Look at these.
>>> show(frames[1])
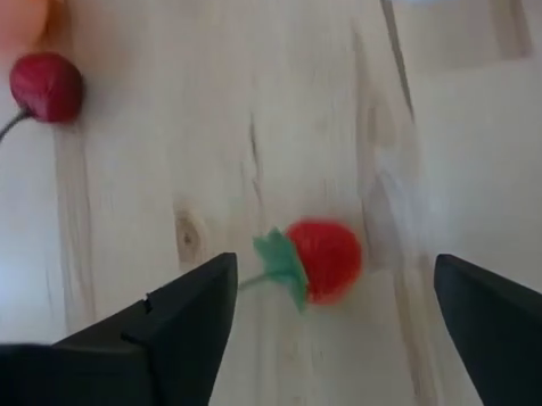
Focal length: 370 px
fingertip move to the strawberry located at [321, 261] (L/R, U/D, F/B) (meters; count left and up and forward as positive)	0.005, 0.003, 0.000
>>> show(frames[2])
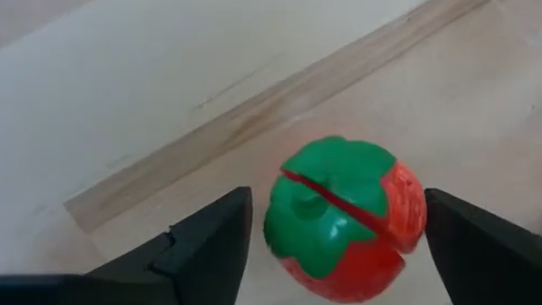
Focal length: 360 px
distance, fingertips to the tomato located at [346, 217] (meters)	0.026
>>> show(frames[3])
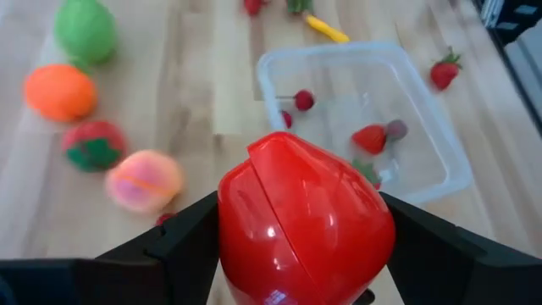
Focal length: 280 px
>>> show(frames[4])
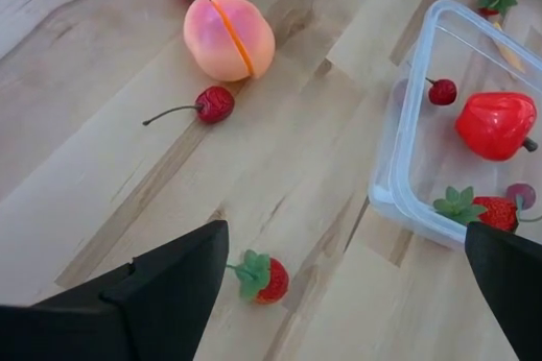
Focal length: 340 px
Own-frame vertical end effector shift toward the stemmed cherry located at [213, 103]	up
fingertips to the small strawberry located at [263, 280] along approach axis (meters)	0.060
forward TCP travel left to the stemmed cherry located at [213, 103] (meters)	0.115
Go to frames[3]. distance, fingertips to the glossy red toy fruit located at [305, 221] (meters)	0.032
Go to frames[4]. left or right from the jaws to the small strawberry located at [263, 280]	left
